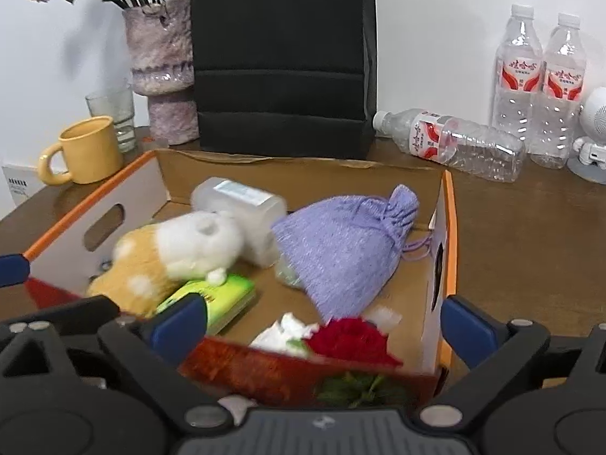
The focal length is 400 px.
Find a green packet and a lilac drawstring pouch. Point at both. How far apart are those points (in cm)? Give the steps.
Green packet: at (230, 298), depth ≈ 28.7 cm
Lilac drawstring pouch: at (344, 244), depth ≈ 30.9 cm
Offset in the image plane ≈ 9.3 cm
Depth offset = 30.9 − 28.7 = 2.2 cm
Total distance = √(offset in the image plane² + depth offset²) = √(9.3² + 2.2²) = 9.6 cm
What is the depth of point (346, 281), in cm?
30.0
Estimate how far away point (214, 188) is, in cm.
35.7
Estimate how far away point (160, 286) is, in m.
0.281
